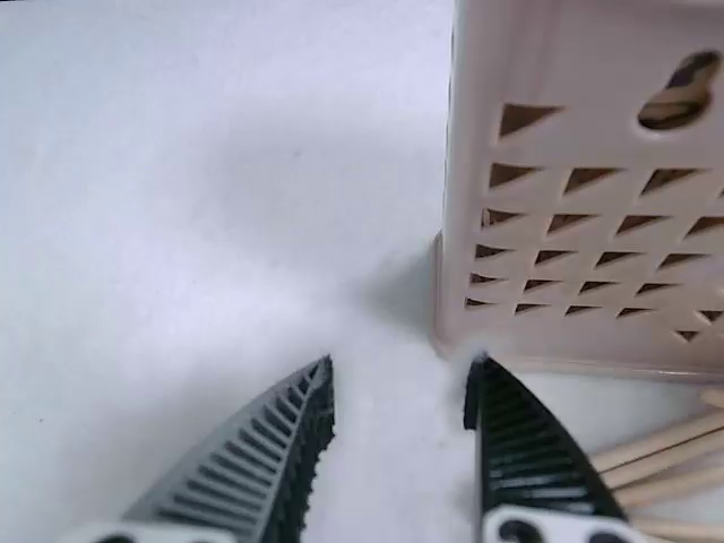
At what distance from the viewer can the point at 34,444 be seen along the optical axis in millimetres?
204

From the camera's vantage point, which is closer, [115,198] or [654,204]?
[654,204]

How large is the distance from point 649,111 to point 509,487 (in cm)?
6.8

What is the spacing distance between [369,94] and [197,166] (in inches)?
4.07

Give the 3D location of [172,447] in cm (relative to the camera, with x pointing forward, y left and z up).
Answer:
(19.7, 7.3, -6.7)

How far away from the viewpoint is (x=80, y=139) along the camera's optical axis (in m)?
0.294

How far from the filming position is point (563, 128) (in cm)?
9.2

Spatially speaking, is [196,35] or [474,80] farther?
[196,35]

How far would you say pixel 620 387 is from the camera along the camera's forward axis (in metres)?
0.191

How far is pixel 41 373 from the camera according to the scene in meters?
0.219

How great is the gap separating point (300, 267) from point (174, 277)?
5.9cm

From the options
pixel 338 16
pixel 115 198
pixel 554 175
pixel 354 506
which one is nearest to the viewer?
pixel 554 175

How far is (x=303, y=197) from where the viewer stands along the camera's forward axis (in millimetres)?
255

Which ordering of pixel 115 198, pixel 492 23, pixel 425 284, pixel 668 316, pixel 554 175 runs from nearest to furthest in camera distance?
1. pixel 492 23
2. pixel 554 175
3. pixel 668 316
4. pixel 425 284
5. pixel 115 198

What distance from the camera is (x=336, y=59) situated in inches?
12.14

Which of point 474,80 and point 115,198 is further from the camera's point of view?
point 115,198

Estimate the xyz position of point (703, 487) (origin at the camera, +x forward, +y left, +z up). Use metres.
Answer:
(0.172, -0.115, -0.072)

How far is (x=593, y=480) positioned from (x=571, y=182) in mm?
57

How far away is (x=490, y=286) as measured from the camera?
0.148 metres

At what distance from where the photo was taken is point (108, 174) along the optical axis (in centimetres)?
27.7

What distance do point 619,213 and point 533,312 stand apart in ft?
0.179

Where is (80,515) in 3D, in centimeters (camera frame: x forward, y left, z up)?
(18.8, 10.3, -8.9)

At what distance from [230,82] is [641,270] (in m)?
0.259
